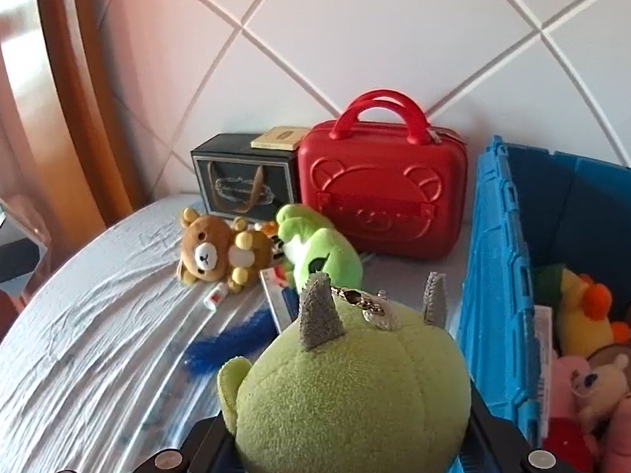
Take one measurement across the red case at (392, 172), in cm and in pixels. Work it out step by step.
Real size: about 28.9 cm
Opposite edges: (298, 160), (465, 182)
Apparent size = sqrt((465 - 298)^2 + (182 - 160)^2) = 168 px
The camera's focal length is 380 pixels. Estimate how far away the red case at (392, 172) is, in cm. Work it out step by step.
Depth = focal length * real size / apparent size = 380 * 28.9 / 168 = 65.4 cm
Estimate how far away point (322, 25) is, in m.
0.625
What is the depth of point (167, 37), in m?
0.701
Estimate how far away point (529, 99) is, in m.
0.605
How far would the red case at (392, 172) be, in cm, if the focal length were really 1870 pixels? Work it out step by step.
Depth = focal length * real size / apparent size = 1870 * 28.9 / 168 = 321.7 cm
